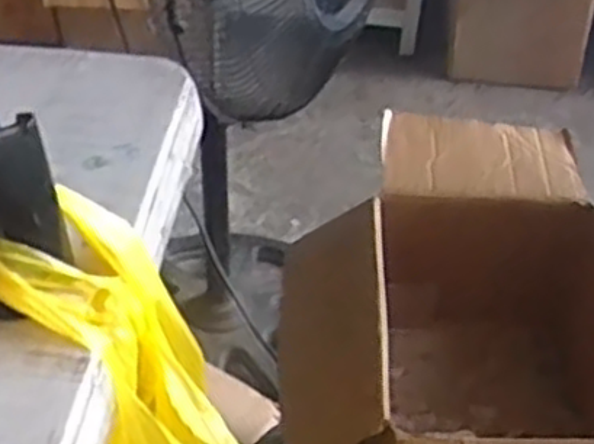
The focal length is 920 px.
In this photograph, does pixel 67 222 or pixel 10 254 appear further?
pixel 67 222

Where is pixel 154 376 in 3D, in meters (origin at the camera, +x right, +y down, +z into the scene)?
(-0.081, 0.089, 0.541)

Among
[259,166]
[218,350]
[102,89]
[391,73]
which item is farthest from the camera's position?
[391,73]

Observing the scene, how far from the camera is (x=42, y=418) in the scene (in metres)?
0.451

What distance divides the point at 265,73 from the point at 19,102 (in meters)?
0.532

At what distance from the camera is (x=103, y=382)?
49.1 cm

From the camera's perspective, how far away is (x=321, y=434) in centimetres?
84.9

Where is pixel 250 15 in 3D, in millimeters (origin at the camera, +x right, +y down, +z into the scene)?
(-52, -244, 1150)

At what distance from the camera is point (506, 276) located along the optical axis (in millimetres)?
1084

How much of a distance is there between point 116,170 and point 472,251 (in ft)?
1.884

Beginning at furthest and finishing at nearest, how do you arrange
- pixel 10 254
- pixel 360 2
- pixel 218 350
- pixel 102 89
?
pixel 218 350 → pixel 360 2 → pixel 102 89 → pixel 10 254

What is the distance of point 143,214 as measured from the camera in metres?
0.588

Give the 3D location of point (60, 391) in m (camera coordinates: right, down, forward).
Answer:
(-0.115, 0.083, 0.466)

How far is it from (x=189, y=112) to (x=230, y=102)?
21.85 inches

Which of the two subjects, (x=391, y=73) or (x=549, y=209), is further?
(x=391, y=73)

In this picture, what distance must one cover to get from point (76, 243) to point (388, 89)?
1.858 metres

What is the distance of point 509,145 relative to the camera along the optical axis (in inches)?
45.02

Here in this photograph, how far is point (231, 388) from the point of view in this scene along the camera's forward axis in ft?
4.600

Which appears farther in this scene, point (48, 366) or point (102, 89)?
point (102, 89)

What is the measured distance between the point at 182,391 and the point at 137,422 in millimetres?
42

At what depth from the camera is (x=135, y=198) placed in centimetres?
59.9

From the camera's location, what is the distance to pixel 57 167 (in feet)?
2.045

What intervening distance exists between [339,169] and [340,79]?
33.8 cm
